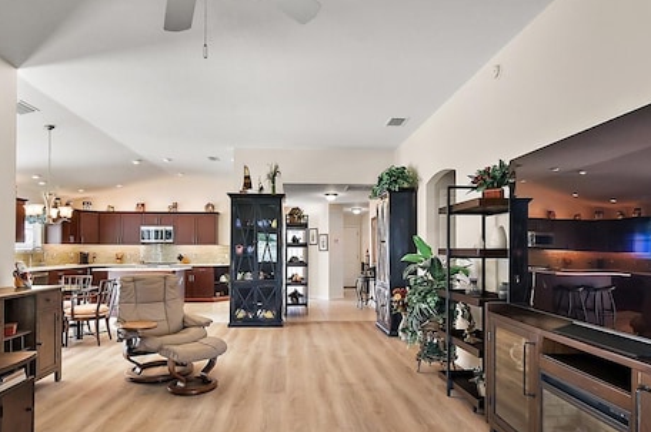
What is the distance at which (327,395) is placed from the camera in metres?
3.69

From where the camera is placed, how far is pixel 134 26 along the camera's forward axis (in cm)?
340

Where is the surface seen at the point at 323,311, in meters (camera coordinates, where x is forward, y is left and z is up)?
(8.75, 0.05, -2.01)

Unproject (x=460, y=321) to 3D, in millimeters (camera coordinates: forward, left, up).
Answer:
(4553, -1452, -1147)

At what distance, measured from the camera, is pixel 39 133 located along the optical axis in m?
6.42

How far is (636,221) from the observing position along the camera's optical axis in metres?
2.00

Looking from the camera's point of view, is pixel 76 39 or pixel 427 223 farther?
pixel 427 223

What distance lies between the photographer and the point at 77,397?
3627mm

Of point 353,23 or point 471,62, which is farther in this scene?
point 471,62

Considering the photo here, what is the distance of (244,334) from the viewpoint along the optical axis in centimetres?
630

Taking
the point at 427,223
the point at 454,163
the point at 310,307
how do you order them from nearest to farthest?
1. the point at 454,163
2. the point at 427,223
3. the point at 310,307

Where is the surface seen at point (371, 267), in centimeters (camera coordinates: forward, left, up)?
(1015, -110, -125)

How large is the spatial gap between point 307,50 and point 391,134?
2884 millimetres

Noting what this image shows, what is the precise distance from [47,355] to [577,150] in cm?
462

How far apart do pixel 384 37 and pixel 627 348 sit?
2.80 metres

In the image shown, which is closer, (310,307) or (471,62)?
(471,62)

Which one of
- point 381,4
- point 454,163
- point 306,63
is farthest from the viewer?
point 454,163

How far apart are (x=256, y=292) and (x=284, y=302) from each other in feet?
3.21

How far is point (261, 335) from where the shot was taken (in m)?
6.20

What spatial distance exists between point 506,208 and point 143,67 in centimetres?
355

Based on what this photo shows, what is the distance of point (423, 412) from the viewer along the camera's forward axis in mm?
3315

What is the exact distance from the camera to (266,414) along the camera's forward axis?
3.26 m

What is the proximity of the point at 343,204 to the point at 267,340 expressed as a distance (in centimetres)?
605
